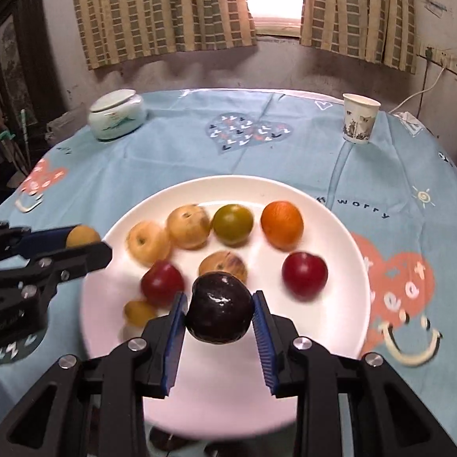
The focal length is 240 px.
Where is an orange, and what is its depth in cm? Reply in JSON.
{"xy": [282, 220], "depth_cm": 21.1}
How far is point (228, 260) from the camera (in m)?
0.195
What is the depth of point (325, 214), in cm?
22.4
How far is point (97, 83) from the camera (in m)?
1.074
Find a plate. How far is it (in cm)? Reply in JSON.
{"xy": [220, 396], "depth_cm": 15.6}
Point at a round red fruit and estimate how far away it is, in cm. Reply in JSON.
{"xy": [303, 272], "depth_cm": 18.1}
